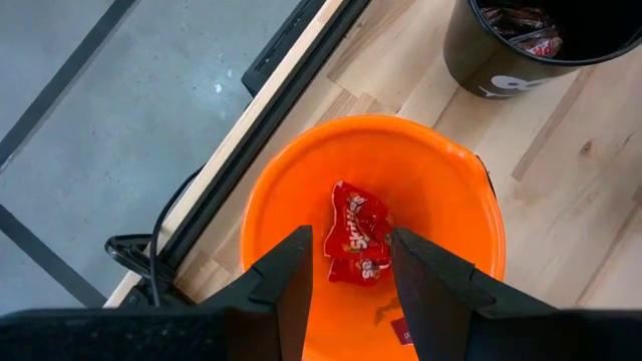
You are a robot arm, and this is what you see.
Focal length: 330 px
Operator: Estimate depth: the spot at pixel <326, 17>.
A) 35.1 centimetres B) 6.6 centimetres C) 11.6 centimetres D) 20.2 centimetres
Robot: A
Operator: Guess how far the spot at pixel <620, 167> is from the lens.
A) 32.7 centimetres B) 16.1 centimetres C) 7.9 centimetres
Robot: A
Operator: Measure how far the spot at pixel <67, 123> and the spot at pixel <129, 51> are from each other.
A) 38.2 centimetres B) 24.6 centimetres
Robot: A
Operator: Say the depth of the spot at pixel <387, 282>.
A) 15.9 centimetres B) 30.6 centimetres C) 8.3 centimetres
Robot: B
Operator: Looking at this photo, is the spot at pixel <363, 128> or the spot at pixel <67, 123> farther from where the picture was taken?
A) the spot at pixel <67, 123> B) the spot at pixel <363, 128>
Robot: A
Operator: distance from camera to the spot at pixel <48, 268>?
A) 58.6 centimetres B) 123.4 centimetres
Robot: B
